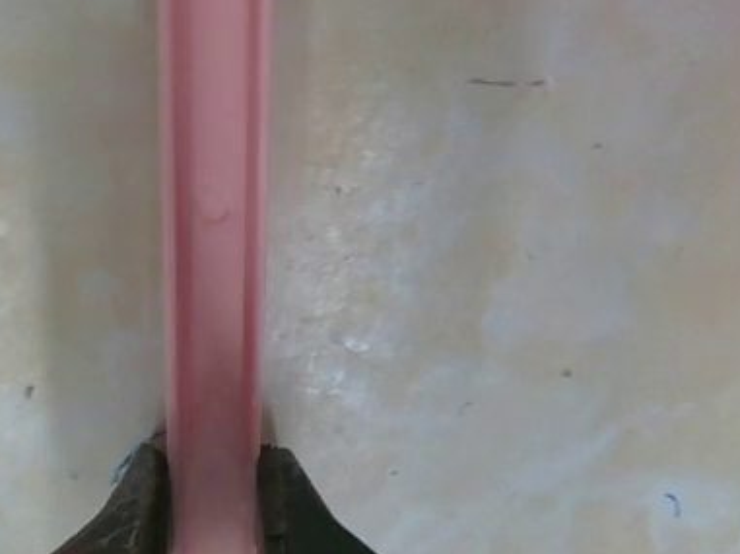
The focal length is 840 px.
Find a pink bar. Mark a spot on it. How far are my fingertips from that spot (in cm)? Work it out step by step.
Where the fingertips would meet: pixel (226, 462), depth ≈ 14.9 cm
Pink bar: pixel (216, 438), depth ≈ 14.5 cm
Ahead = object depth - fingertip depth = 14.5 - 14.9 = -0.4 cm
Right of the fingertips ≈ -0.2 cm
Down from the fingertips ≈ -0.5 cm
Straight-line distance = √(ahead² + right² + down²) = √((-0.4)² + (-0.2)² + (-0.5)²) = 0.7 cm
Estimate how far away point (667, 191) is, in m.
0.144
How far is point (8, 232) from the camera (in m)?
0.131
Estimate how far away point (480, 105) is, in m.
0.134
